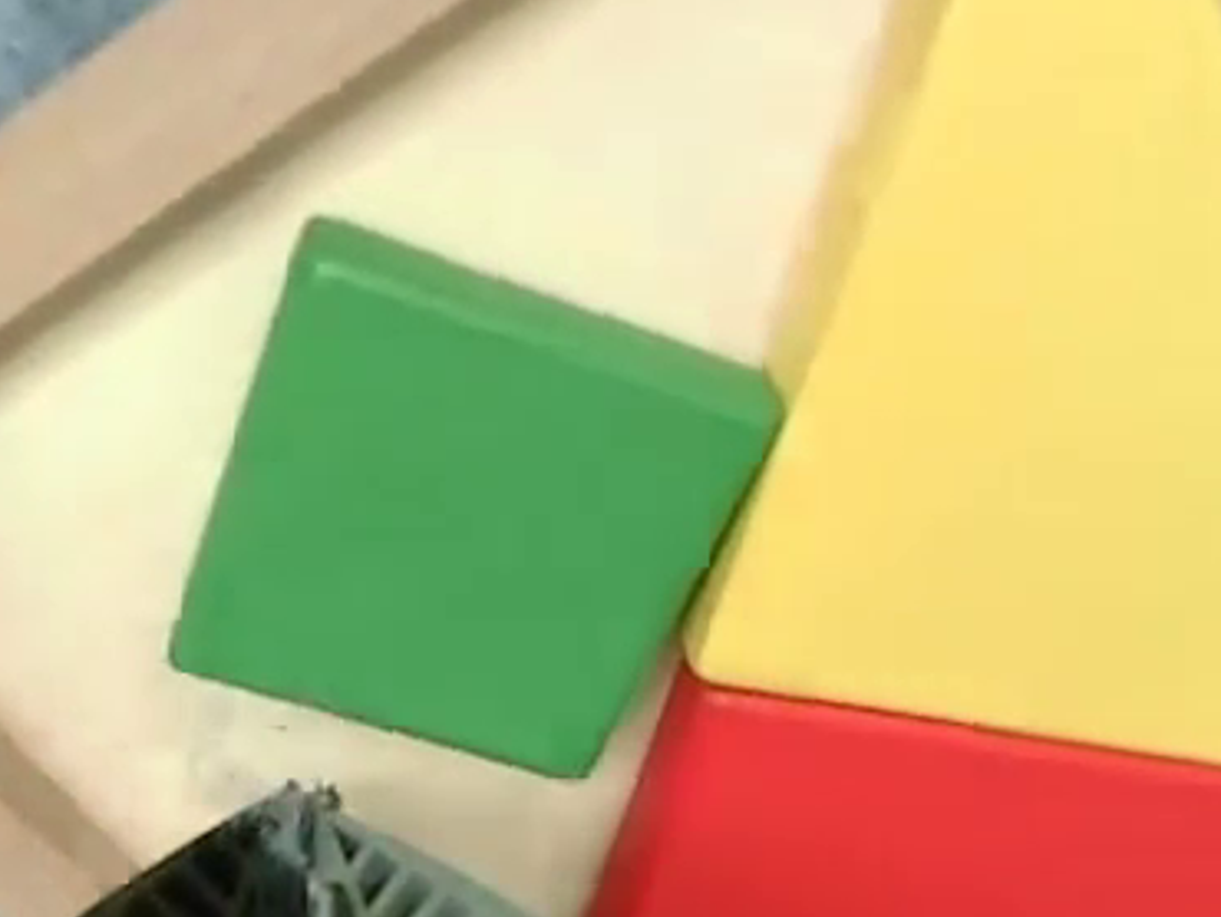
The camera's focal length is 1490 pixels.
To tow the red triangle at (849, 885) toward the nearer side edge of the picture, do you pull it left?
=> no
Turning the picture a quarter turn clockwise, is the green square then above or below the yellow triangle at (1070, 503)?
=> above
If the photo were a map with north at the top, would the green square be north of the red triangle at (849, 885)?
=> yes
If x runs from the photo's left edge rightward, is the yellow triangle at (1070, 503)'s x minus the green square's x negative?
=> no
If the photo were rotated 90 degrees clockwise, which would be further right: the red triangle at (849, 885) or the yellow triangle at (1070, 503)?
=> the yellow triangle
